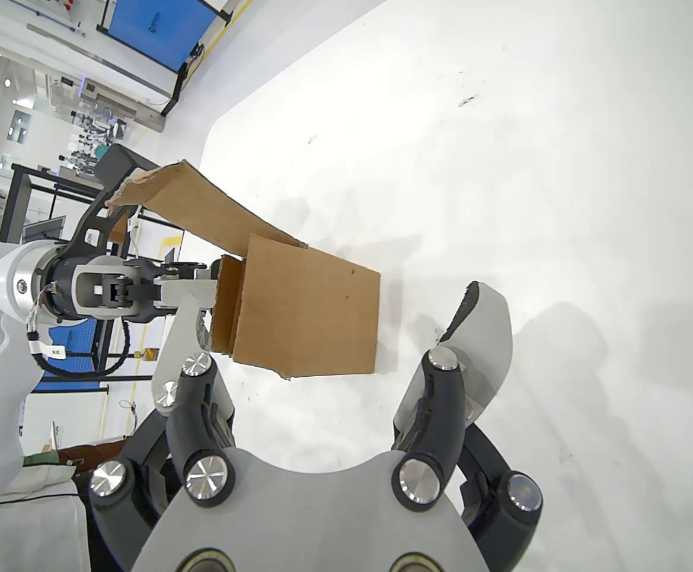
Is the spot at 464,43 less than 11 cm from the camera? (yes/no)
No.
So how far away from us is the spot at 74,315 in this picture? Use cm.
About 21.6 cm.
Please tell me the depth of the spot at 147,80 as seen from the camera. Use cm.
About 324.1 cm.
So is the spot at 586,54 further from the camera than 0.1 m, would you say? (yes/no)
Yes.
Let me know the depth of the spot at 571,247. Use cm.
About 15.0 cm.
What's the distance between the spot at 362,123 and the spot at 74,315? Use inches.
About 12.1 in.
